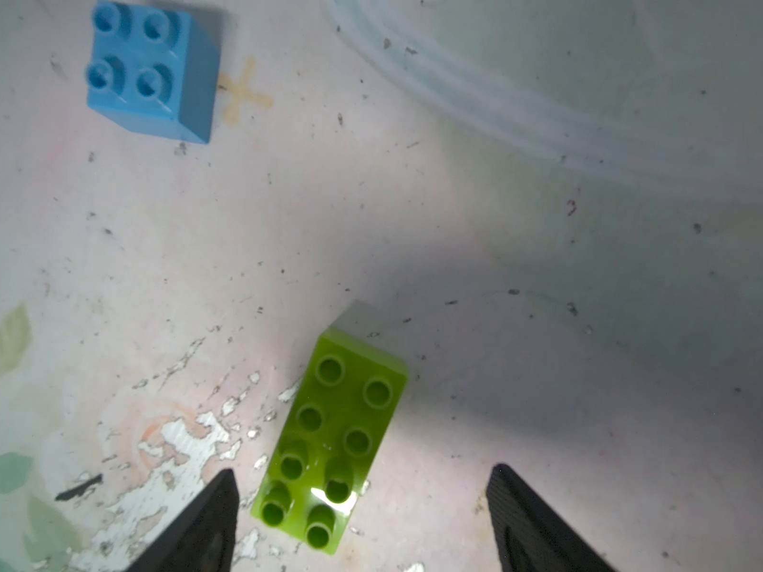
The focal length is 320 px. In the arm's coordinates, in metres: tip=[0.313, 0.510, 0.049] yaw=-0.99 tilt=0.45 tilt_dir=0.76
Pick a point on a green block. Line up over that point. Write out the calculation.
Green block: at (354, 382)
Spot straight below the gripper: (361, 464)
Offset right in the image ≈ -0.002 m
Offset up in the image ≈ 0.024 m
Image right, in the arm's axes = (cos(yaw), sin(yaw)) = (cos(-0.99), sin(-0.99)) = (0.549, -0.836)
Image up, in the arm's axes = (-sin(yaw), cos(yaw)) = (0.836, 0.549)
Move = offset right · image right + offset up · image up = -0.002 · (0.549, -0.836) + 0.024 · (0.836, 0.549) = (0.019, 0.015) m
New position = tip + move = (0.313, 0.510) + (0.019, 0.015) = (0.332, 0.525) m
Distance to move = √(0.019² + 0.015²) = 0.024 m
Lined up before the move (within 0.02 m)? 0.024 ≥ 0.02, so no
